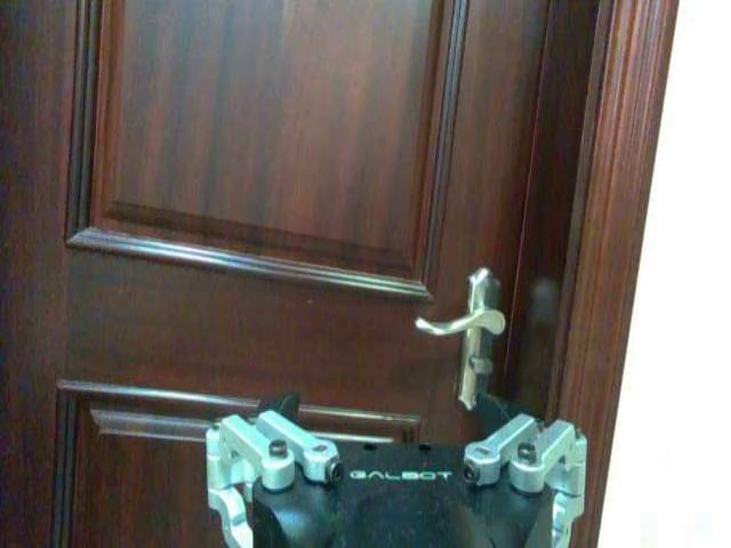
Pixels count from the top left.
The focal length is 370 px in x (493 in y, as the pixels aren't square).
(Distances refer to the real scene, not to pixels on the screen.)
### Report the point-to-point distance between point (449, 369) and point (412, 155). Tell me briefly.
They're about 0.215 m apart.

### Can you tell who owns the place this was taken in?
No, the photo doesn't show who owns it.

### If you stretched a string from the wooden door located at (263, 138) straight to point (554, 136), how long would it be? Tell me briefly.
I'd say 0.352 m.

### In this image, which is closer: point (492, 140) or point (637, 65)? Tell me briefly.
Looks like point (637, 65).

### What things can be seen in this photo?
A brown wooden door with a metal lever handle, its door frame, a pale wall, and a black and silver robot gripper are in view.

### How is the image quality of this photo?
The photo is somewhat soft and grainy, and the area at the right is very bright and washed out.

